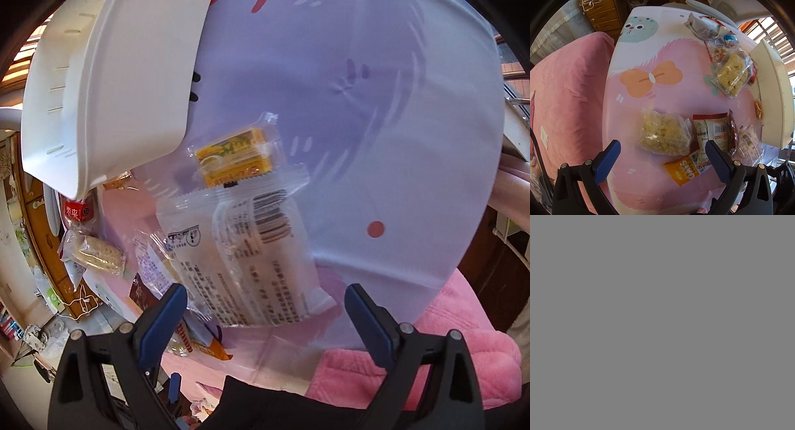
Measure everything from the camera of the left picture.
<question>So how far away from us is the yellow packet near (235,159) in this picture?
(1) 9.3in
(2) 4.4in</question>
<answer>(2)</answer>
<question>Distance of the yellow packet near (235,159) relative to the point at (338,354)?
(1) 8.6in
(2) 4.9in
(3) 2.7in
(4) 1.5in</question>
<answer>(1)</answer>
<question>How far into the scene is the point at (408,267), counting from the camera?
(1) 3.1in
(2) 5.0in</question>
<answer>(2)</answer>
